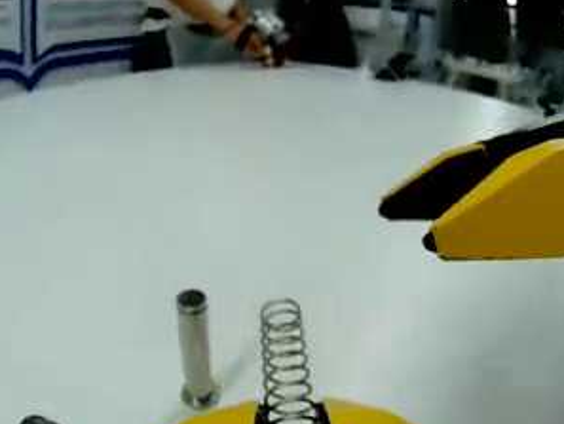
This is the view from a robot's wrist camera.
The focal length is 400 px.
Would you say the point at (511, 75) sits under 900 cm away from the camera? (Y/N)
Y
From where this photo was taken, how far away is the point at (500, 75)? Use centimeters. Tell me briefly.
Looking through the camera, the point at (500, 75) is about 461.6 cm away.
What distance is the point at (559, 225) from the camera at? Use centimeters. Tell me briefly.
Along the camera's viewing axis, the point at (559, 225) is 7.7 cm out.
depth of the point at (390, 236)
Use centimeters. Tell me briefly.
In this image, the depth of the point at (390, 236) is roughly 31.7 cm.
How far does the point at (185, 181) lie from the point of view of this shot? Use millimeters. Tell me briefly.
The camera sees the point at (185, 181) at a depth of 388 mm.
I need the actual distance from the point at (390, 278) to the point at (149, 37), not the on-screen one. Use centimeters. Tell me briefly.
The distance of the point at (390, 278) from the point at (149, 37) is about 142.2 cm.
